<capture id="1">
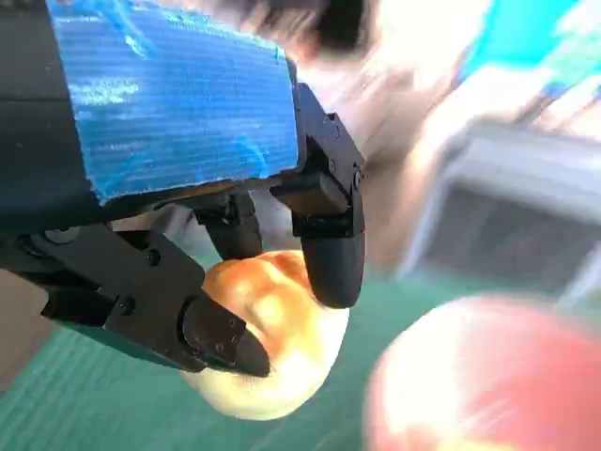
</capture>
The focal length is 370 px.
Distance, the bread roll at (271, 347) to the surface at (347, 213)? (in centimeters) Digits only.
5.3
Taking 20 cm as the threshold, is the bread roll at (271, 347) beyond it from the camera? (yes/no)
no
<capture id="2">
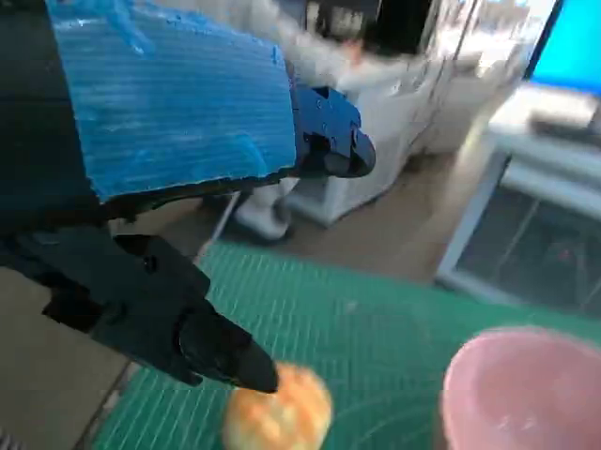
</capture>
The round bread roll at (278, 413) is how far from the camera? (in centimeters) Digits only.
22.1
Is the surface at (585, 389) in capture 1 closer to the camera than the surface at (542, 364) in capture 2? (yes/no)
yes
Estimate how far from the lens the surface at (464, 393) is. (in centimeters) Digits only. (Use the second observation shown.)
26.2
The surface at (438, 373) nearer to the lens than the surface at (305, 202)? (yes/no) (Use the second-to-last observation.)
no
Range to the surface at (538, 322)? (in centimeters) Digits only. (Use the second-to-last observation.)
24.4
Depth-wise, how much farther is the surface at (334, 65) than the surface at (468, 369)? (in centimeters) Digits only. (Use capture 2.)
81.5
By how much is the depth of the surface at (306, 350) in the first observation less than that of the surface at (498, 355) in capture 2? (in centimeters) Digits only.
13.7
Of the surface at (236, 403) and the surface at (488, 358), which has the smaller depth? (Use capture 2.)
surface at (236, 403)
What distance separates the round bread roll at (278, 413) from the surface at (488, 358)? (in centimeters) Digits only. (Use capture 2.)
15.9
